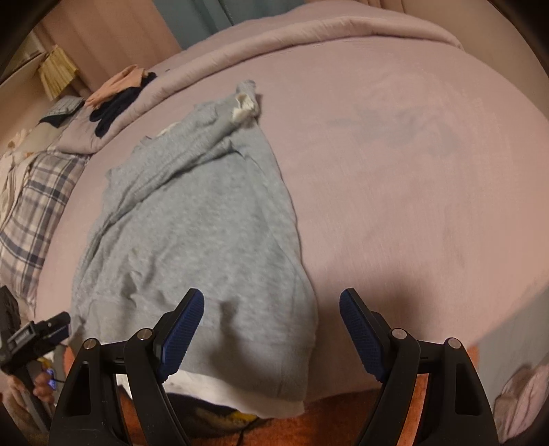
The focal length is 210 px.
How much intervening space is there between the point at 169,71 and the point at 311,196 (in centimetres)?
76.5

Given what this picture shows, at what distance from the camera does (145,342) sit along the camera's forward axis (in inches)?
2.40

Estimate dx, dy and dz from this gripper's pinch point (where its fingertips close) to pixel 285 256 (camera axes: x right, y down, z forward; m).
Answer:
(0.007, -0.022, 0.023)

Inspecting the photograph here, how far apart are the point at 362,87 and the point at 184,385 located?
15.70 inches

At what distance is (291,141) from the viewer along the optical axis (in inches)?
8.47

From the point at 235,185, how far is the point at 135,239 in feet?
0.484

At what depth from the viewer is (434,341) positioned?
92 mm

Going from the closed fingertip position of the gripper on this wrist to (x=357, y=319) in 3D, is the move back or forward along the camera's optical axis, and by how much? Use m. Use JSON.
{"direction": "back", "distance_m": 0.049}

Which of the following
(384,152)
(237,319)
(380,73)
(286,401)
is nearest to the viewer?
(286,401)

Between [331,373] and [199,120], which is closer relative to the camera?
[331,373]

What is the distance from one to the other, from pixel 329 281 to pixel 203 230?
0.395ft

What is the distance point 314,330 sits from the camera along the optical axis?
0.121m

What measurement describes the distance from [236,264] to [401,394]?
0.451 feet

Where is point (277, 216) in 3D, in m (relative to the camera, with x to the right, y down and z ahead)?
(0.002, -0.015, 0.164)

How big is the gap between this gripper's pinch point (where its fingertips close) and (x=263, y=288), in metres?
0.013

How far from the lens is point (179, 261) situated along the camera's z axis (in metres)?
0.178

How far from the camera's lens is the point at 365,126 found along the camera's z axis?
194 millimetres

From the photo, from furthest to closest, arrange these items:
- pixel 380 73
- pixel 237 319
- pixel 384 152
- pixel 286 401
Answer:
pixel 380 73, pixel 384 152, pixel 237 319, pixel 286 401

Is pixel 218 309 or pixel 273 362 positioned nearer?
pixel 273 362

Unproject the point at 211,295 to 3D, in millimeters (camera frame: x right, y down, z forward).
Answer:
(-47, 45, 151)

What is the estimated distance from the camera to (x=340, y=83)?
25.5 cm

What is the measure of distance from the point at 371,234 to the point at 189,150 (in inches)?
9.13

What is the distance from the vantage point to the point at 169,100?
0.533m

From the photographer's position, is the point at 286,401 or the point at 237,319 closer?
the point at 286,401

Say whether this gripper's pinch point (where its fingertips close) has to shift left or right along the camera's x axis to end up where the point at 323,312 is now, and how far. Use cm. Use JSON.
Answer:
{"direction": "right", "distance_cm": 3.1}

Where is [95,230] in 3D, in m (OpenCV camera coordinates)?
(-0.309, -0.009, 0.271)

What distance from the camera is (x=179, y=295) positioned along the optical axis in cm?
16.1
